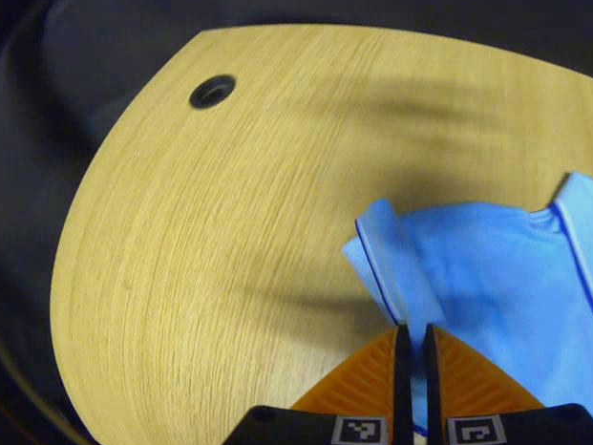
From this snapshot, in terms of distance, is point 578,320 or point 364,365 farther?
point 578,320

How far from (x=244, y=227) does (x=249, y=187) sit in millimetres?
36

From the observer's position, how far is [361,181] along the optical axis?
8.42 inches

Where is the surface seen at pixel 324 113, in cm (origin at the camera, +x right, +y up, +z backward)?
(1.8, 10.4, -24.5)

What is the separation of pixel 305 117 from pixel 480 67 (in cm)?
18.3

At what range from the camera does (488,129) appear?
0.654 feet

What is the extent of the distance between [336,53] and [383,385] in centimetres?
31.8

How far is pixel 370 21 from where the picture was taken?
0.968 ft

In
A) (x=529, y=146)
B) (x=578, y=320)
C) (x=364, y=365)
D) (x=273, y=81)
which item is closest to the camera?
(x=364, y=365)

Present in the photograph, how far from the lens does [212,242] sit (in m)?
0.233

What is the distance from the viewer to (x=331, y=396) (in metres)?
0.086

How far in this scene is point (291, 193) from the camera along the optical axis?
226mm

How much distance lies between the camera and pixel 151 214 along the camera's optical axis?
0.857 ft

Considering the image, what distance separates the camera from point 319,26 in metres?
0.302

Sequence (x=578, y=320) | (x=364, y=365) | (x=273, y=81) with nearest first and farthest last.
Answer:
1. (x=364, y=365)
2. (x=578, y=320)
3. (x=273, y=81)

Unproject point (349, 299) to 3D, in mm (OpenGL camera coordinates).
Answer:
(32, -56, -190)

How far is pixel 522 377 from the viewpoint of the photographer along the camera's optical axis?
0.134 m

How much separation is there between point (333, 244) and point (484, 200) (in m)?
0.113

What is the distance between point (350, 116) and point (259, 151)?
83 mm

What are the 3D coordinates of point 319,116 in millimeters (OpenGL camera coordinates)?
(15, 101, -246)

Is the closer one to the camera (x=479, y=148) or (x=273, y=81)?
(x=479, y=148)

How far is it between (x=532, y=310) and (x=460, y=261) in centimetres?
6.5

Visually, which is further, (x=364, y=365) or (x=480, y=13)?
(x=480, y=13)
